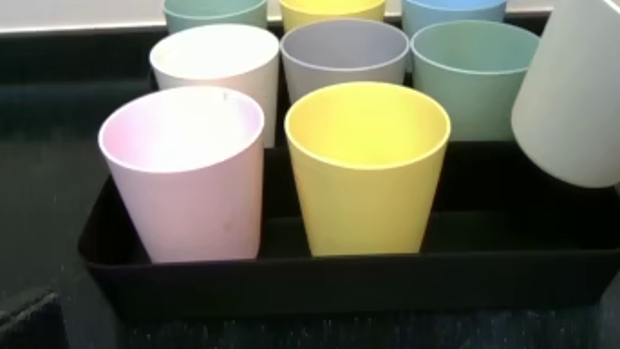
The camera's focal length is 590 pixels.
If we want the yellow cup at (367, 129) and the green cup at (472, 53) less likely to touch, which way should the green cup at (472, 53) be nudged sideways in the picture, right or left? right
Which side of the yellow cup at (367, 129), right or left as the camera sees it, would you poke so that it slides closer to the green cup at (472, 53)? left
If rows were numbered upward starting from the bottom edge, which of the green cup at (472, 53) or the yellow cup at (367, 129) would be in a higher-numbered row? the green cup
